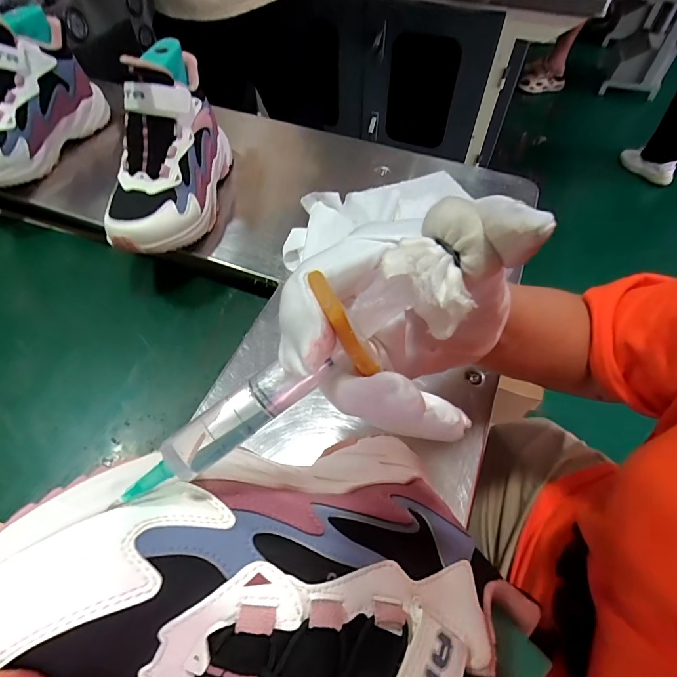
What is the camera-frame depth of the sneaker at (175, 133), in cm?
43.7
